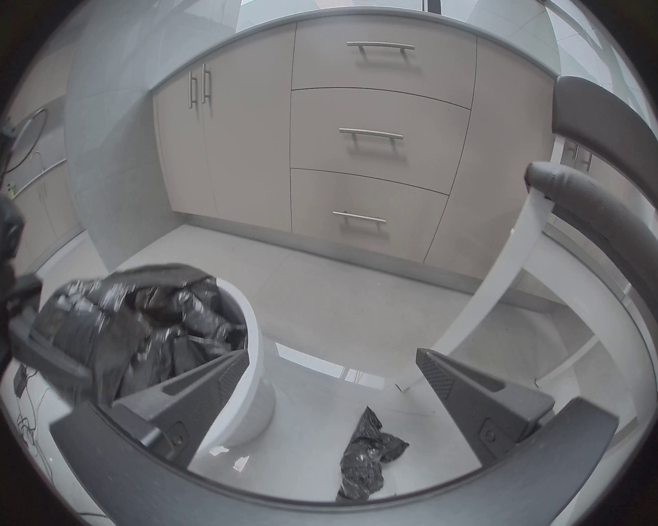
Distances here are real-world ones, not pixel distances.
Compute the norm of the vector from the point at (x=178, y=290) to the point at (x=191, y=147).
73.3 cm.
From where the camera stands, is the point at (x=256, y=230) or the point at (x=178, y=290) closer?
The point at (x=178, y=290).
Figure out whether the point at (x=191, y=147) or the point at (x=317, y=102) is nearer the camera.
The point at (x=317, y=102).
How distant is the point at (x=379, y=124) from the point at (x=469, y=171)?
25.0 cm.
